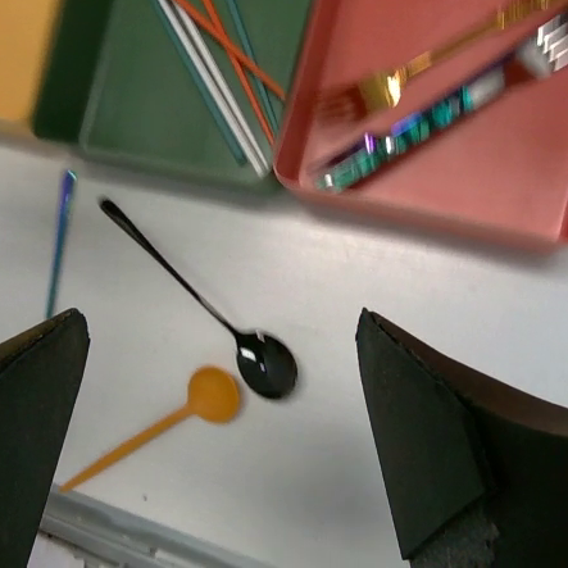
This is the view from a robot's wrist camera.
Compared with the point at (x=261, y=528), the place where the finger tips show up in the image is higher.
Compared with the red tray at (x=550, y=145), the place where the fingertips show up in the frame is lower.
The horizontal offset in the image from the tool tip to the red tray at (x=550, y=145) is 0.20m right.
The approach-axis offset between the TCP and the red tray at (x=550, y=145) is 0.18m.
